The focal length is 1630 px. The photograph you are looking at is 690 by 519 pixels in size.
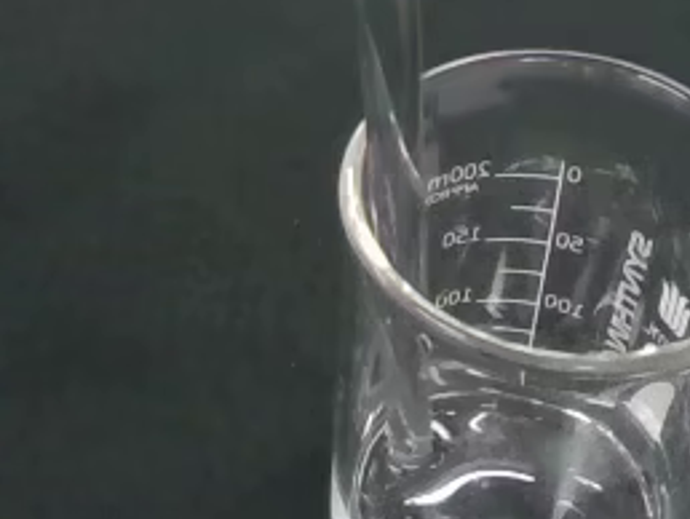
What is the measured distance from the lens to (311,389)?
347mm

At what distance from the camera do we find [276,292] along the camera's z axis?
0.364 meters

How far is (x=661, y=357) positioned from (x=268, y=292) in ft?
0.467

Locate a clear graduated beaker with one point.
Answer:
(541, 375)

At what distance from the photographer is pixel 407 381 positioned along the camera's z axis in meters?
0.266

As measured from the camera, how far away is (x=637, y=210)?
290mm

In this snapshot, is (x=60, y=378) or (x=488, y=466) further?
(x=60, y=378)

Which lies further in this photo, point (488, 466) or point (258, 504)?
point (258, 504)

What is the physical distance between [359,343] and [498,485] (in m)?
0.051

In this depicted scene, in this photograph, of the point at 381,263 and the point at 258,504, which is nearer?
the point at 381,263

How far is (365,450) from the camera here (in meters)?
0.293

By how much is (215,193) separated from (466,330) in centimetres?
15.7

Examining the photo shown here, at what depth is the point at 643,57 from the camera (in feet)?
1.383

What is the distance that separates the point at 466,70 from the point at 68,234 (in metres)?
0.131

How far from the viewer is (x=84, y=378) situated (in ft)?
1.133

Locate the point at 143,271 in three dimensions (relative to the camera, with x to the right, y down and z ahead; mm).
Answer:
(-45, 3, 366)

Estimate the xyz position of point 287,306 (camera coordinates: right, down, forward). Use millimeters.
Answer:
(-13, 10, 361)

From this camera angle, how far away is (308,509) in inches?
12.92
